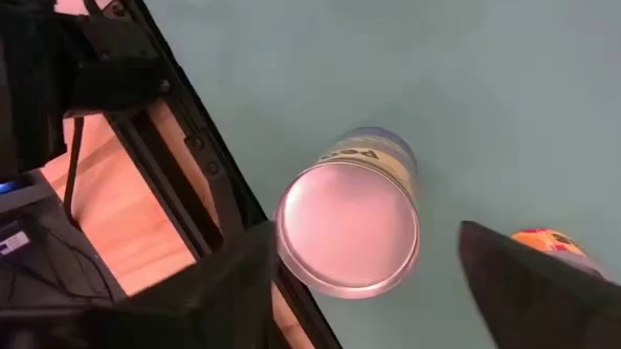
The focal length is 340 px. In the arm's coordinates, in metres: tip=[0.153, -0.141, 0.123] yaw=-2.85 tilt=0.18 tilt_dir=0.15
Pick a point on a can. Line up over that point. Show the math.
Can: at (346, 214)
Going straight down, the gripper lands at: (379, 187)
Error right in the picture ≈ -0.015 m
Error up in the picture ≈ -0.014 m
Picture right, in the arm's axes = (cos(yaw), sin(yaw)) = (cos(-2.85), sin(-2.85)) = (-0.958, -0.287)
Picture up, in the arm's axes = (-sin(yaw), cos(yaw)) = (0.287, -0.958)
Move = error right · picture right + error up · picture up = -0.015 · (-0.958, -0.287) + (-0.014) · (0.287, -0.958) = (0.010, 0.018) m
New position = tip + move = (0.153, -0.141) + (0.010, 0.018) = (0.163, -0.123) m
Distance to move = √(0.010² + 0.018²) = 0.021 m
Lined up already (within 0.02 m)? 0.021 ≥ 0.02, so no
